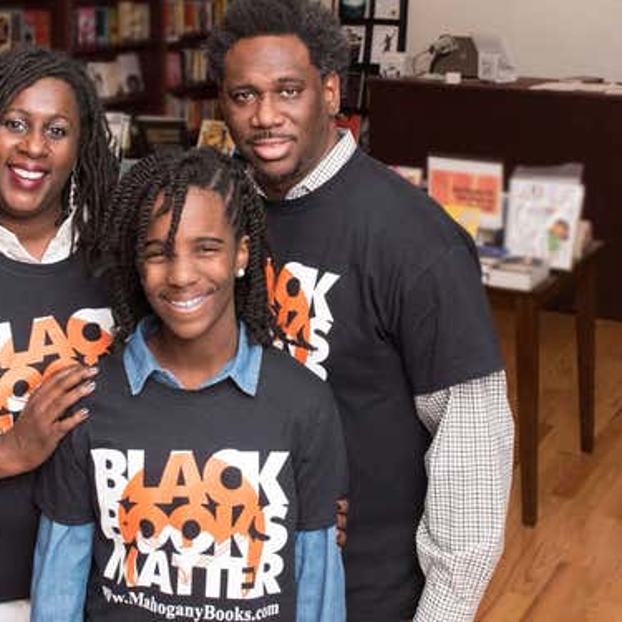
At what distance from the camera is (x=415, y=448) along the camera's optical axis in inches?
71.8

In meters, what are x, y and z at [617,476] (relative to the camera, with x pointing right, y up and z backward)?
(1.07, -0.58, -4.71)

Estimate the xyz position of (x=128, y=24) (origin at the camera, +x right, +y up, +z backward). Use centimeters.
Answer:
(-121, 191, -902)

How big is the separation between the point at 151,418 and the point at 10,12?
6.93 m

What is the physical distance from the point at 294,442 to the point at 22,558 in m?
0.41

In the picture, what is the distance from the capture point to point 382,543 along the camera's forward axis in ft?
6.04

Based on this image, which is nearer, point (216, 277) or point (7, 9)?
point (216, 277)

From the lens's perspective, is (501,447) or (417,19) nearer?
(501,447)

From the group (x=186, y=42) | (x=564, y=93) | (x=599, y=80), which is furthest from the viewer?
(x=186, y=42)

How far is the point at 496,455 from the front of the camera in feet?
5.68

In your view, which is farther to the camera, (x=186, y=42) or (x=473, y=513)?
(x=186, y=42)

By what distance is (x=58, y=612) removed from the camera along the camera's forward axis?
1668mm

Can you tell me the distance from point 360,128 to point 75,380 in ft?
22.0

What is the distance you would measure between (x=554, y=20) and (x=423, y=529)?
708 centimetres

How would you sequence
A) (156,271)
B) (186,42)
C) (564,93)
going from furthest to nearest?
(186,42), (564,93), (156,271)

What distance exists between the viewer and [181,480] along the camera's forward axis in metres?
1.61

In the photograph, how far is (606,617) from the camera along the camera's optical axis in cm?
370

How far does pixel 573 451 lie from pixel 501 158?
2.35m

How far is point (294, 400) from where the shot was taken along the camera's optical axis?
1.64m

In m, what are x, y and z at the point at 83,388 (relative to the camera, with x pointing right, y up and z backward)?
(-0.27, -0.09, -1.64)

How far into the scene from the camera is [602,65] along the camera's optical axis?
27.2 feet

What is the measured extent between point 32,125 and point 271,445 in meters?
0.54

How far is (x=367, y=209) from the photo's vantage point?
175 cm
